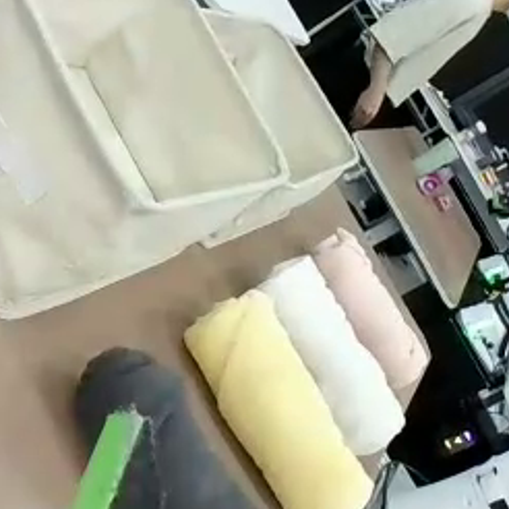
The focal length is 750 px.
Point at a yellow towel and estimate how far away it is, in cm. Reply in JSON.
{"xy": [267, 398], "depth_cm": 60.1}
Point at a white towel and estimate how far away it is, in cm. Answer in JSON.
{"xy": [350, 381], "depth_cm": 73.8}
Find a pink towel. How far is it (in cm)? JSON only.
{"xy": [361, 290], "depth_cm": 93.7}
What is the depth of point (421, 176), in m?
2.65
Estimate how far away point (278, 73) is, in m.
0.97
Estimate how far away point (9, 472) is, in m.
0.39
